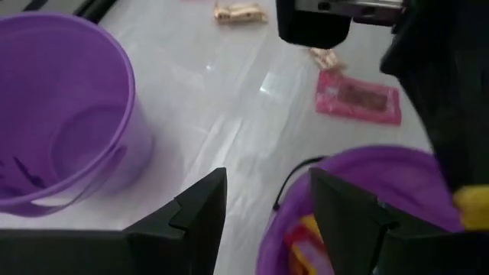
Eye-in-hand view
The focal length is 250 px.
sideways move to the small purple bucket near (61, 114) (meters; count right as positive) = -0.208
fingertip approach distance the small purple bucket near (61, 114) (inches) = 6.2
